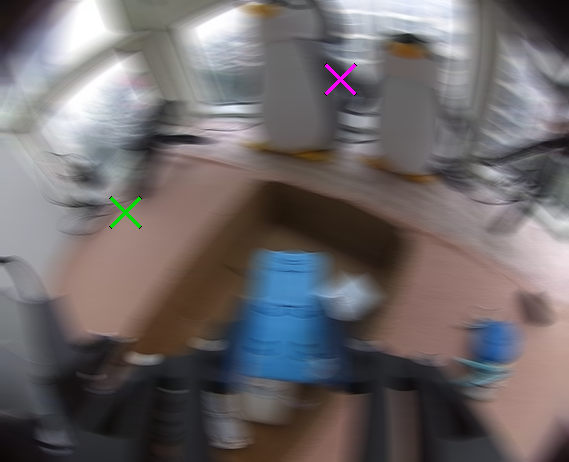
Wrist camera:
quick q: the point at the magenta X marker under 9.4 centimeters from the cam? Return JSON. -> {"result": false}
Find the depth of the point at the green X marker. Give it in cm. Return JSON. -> {"result_cm": 36.8}
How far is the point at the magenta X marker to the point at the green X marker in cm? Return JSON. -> {"result_cm": 46.4}
